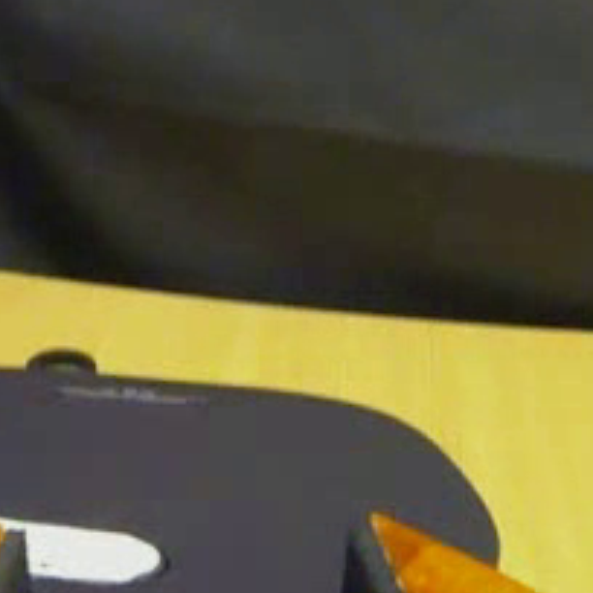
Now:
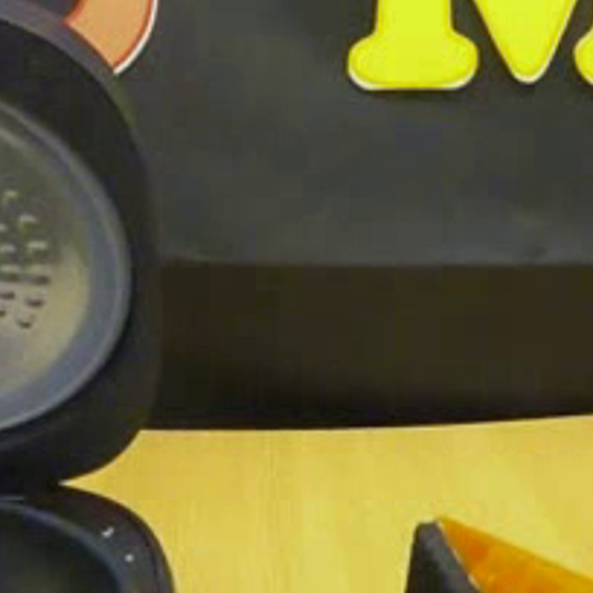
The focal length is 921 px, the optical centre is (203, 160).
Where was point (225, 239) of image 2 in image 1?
[408, 117]
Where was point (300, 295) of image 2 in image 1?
[482, 186]
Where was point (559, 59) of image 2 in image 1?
out of view
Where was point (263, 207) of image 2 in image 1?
[456, 89]
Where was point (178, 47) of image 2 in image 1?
out of view
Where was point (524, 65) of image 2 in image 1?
out of view
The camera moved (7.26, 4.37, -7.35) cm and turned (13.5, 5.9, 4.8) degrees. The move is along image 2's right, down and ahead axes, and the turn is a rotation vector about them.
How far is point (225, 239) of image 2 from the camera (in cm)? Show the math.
Same point in image 1: (408, 117)
Lens distortion: too large to triangulate
Depth by eye ~ 77.8 cm
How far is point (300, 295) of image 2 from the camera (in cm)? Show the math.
Same point in image 1: (482, 186)
Lens distortion: too large to triangulate
Depth by eye ~ 77.3 cm
